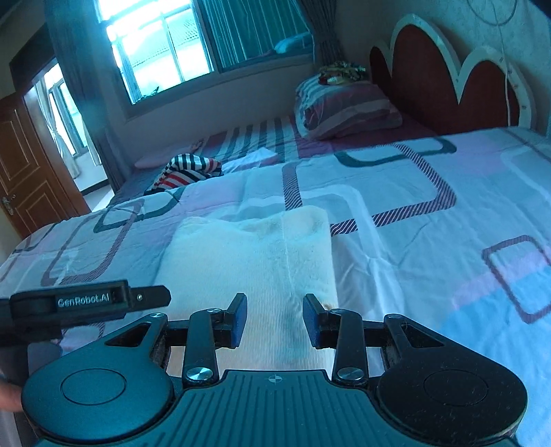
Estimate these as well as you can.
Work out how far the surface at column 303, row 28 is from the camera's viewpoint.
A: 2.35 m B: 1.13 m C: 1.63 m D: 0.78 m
C
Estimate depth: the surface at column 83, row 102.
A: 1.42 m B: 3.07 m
A
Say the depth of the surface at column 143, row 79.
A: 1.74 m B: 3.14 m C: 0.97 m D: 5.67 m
A
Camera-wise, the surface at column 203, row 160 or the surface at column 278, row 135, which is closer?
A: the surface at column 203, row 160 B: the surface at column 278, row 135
A
